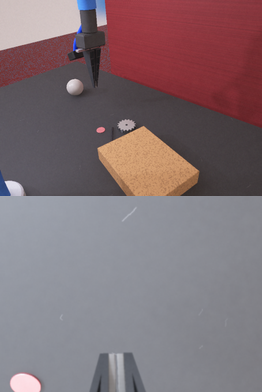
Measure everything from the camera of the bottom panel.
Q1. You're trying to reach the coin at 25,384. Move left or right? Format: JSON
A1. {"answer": "left"}

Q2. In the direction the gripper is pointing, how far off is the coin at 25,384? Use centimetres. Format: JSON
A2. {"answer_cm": 7.6}

